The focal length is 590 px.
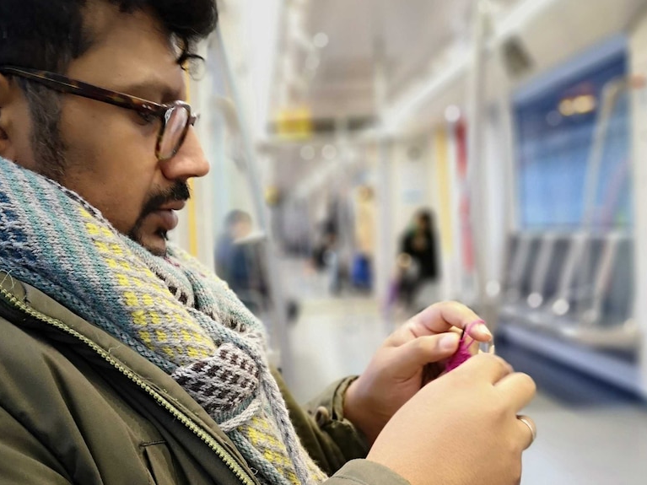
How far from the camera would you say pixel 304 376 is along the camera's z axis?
2.14 m

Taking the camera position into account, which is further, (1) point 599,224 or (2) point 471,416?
(1) point 599,224

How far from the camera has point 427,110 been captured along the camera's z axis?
22.6 ft

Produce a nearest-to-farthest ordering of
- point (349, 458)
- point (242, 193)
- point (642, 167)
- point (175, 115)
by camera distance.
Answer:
1. point (175, 115)
2. point (349, 458)
3. point (242, 193)
4. point (642, 167)

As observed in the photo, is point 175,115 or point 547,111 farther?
point 547,111

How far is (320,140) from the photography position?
7.02 meters

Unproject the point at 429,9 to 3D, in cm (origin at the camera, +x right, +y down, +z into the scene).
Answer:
(94, -207, 528)

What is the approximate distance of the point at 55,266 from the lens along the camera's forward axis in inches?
22.8

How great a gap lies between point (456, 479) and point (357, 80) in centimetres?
793

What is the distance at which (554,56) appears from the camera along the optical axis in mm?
4592

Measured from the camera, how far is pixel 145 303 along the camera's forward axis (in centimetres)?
62

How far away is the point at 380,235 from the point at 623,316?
3.81 meters

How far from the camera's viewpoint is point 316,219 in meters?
15.7

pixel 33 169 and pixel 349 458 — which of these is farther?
pixel 349 458

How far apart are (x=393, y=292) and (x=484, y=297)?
6.48 feet

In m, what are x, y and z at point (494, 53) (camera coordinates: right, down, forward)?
(1.26, -1.39, 4.37)

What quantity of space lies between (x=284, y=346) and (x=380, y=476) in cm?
146

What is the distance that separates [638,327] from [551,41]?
6.90ft

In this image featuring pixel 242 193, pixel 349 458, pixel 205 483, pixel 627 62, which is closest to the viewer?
pixel 205 483

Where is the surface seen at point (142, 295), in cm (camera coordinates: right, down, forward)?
(-19, 6, 62)

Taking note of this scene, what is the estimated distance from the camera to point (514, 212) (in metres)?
7.08

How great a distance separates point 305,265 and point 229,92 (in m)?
15.4

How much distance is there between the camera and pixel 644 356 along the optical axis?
3.79 m
